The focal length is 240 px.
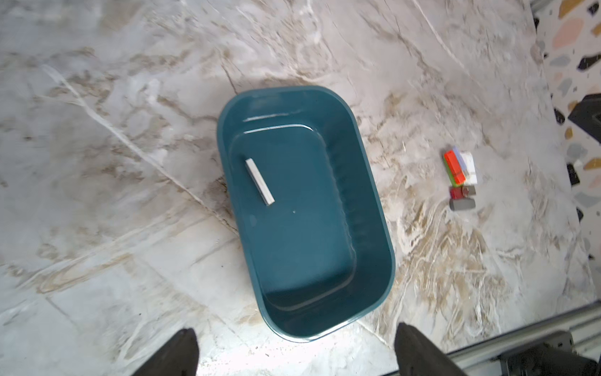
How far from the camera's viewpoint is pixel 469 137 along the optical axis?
458 millimetres

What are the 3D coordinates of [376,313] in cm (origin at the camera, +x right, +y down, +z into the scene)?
(10.4, 16.3, 32.4)

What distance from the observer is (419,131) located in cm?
41.3

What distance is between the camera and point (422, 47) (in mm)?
451

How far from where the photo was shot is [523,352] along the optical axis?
15.55 inches

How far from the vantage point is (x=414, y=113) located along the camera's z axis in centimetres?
41.5

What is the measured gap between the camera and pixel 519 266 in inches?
17.69

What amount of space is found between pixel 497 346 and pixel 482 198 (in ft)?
0.77

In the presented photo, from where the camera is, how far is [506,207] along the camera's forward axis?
464 millimetres

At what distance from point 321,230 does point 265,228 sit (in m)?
0.07

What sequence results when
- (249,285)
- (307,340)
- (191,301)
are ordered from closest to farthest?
(307,340) < (191,301) < (249,285)

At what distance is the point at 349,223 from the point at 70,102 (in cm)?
33.4

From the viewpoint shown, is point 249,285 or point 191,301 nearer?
point 191,301

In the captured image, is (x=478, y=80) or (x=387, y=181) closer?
(x=387, y=181)

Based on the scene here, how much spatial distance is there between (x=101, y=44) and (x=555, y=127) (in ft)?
2.87

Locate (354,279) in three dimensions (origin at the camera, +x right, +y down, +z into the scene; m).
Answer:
(0.071, 0.113, 0.310)

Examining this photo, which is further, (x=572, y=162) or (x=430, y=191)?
(x=572, y=162)

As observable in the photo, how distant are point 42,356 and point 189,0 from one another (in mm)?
382

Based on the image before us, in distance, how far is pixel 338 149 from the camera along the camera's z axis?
32.0 centimetres

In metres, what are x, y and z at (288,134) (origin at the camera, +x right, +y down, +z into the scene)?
(-0.017, -0.065, 0.319)

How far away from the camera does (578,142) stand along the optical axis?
1.996 ft

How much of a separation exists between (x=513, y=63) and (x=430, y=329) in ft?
1.88

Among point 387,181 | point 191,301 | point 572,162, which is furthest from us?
point 572,162
